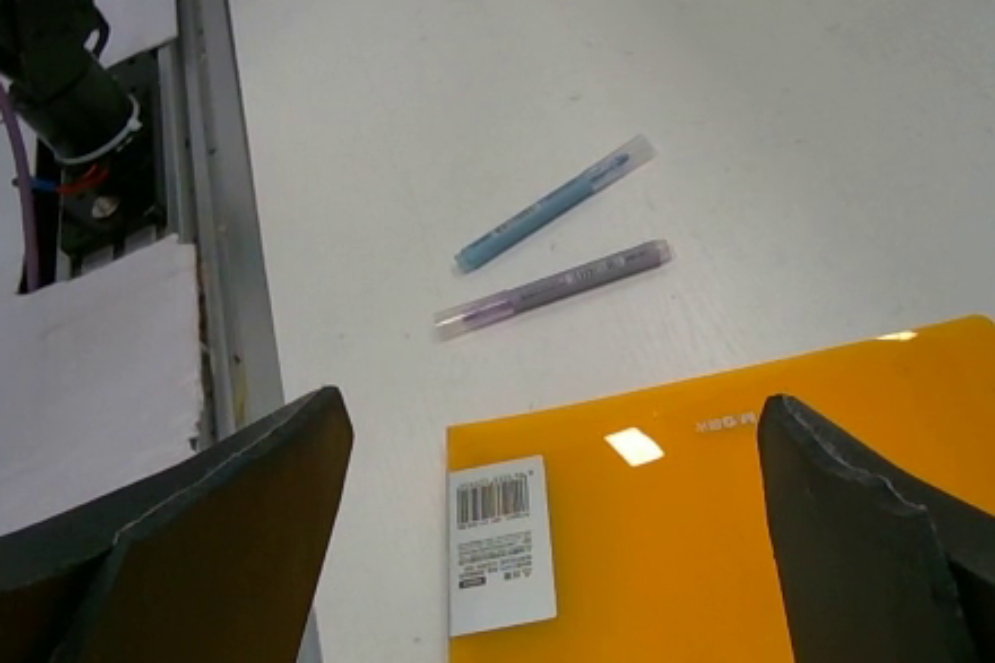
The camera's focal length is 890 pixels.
(1) Sliding a ruler held flat across the picture from its bottom edge upward, which of the purple pen at (650, 254) or the blue pen at (636, 152) does the ruler reach first?
Solution: The purple pen.
(2) Which direction, as seen by the camera, would carry the purple pen at (650, 254) away from the white barcode label at (500, 544) rather than toward it: right or left?
Solution: Right.
(3) If the purple pen at (650, 254) were pushed directly away from the white barcode label at (500, 544), would it move to the right or left in the image?
Solution: Right.
(4) If someone viewed this photo upside down, would the blue pen at (636, 152) look lower than the white barcode label at (500, 544) to them?
Solution: Yes.
